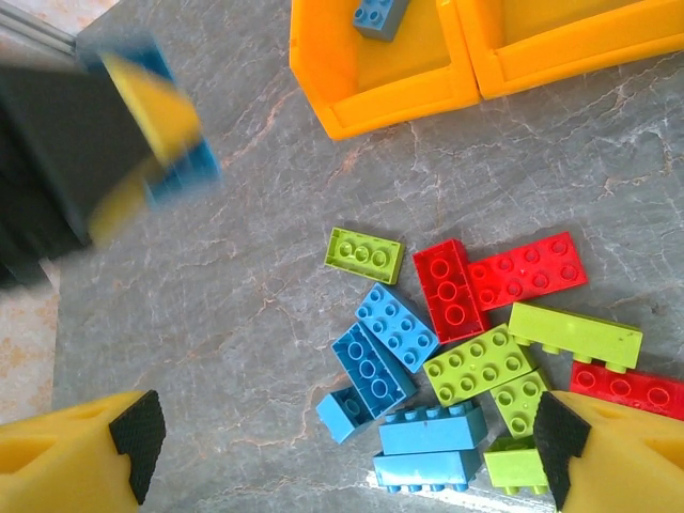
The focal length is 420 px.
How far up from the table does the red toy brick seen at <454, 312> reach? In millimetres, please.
approximately 23 millimeters
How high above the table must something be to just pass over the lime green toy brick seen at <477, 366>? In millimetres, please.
approximately 23 millimeters
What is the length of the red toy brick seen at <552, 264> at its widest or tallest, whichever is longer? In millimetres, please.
approximately 64 millimeters
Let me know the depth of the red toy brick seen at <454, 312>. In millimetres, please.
approximately 278 millimeters
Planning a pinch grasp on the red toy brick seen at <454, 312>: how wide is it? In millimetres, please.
approximately 30 millimeters
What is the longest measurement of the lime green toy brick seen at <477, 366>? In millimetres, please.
approximately 63 millimeters
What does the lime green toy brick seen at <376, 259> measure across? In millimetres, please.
approximately 31 millimeters
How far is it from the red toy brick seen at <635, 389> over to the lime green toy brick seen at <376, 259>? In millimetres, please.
approximately 180 millimeters
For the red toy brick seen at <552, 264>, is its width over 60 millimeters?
no
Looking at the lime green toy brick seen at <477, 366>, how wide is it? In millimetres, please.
approximately 31 millimeters
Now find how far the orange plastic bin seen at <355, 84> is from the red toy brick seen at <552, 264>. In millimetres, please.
approximately 217 millimeters
